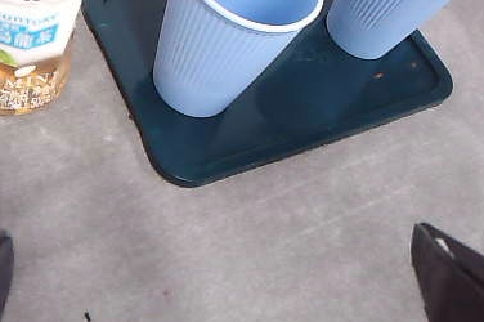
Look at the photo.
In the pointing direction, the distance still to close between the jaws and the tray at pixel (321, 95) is 12.1 inches.
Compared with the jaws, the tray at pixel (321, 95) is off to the right.
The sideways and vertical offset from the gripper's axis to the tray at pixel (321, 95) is 3.1 inches right and 3.0 inches down.
